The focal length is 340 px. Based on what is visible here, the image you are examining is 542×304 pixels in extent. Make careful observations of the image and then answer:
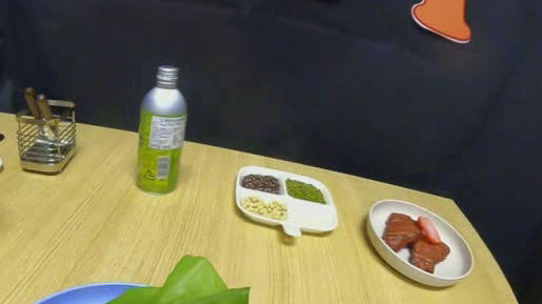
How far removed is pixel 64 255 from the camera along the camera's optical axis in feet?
0.959

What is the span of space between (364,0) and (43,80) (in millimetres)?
784

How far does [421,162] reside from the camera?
2.529 ft

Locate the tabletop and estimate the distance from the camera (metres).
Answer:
(93, 234), 0.342 metres

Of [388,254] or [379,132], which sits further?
[379,132]

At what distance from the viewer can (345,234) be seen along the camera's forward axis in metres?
0.503

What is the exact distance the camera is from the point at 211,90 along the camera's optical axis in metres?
0.717

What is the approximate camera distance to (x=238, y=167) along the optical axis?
628 mm

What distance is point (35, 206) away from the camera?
1.150ft

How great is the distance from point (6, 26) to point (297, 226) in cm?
88.8

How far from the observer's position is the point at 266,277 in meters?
0.365

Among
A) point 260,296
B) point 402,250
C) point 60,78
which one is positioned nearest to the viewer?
point 260,296

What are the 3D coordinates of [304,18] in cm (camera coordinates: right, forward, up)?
(9.0, 65.6, 30.6)

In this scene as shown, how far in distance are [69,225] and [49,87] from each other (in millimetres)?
575

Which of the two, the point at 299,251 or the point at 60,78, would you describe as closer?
the point at 299,251

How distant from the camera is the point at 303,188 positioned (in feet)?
1.857

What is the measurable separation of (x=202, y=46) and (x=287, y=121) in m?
0.249

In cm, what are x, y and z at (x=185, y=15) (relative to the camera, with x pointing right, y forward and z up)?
(-15.0, 65.5, 33.0)
